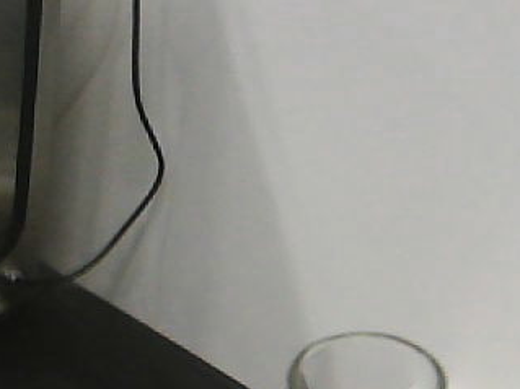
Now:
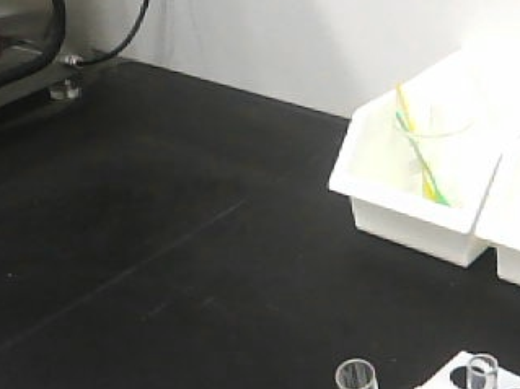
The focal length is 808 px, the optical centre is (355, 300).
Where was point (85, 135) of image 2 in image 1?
out of view
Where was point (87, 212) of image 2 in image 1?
out of view
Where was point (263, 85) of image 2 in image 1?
[212, 357]
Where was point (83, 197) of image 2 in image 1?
out of view
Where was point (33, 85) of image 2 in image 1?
out of view
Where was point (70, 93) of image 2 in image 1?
out of view
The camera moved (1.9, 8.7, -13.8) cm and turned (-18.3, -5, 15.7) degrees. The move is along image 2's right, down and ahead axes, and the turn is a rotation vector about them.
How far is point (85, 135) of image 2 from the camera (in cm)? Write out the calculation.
Same point in image 1: out of view, so can't triangulate
Depth by eye ≈ 108.9 cm
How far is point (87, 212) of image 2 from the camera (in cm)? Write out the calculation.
Same point in image 1: out of view, so can't triangulate
Depth by eye ≈ 91.7 cm
